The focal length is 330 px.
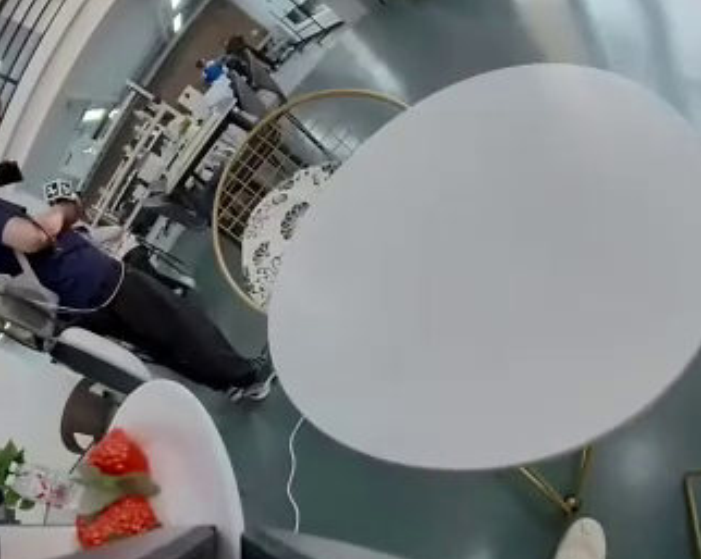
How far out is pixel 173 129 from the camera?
220.5 centimetres

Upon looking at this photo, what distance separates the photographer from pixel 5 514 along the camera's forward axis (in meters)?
0.109

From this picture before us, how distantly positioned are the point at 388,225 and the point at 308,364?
0.613ft

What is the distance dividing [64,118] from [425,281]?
17.301 ft

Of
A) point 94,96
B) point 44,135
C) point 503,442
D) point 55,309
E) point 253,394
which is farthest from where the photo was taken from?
point 94,96

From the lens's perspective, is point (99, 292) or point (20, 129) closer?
point (99, 292)

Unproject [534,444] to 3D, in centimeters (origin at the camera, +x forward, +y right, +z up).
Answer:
(18.6, 11.8, -9.0)

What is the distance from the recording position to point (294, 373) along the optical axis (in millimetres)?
349

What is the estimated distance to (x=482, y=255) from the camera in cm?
30.6

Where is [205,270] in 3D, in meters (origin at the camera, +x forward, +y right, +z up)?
(2.737, -1.236, 0.120)

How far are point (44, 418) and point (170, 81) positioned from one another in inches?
212.82

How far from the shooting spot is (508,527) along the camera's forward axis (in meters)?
0.620

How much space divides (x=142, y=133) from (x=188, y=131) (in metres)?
2.395

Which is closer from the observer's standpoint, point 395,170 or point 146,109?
point 395,170

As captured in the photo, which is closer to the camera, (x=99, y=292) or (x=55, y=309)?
(x=55, y=309)

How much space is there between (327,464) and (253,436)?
42.7 cm

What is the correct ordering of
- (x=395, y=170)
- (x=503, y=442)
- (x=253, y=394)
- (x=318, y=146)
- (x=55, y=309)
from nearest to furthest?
(x=503, y=442) → (x=395, y=170) → (x=55, y=309) → (x=253, y=394) → (x=318, y=146)

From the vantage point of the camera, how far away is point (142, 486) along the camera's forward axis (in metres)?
0.104

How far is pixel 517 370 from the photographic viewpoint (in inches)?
8.87

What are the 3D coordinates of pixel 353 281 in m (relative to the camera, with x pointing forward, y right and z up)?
(0.388, 0.004, -0.002)

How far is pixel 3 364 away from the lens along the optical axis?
198.9 cm

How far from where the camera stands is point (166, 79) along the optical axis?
472.9cm

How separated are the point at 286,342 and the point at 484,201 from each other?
10.26 inches
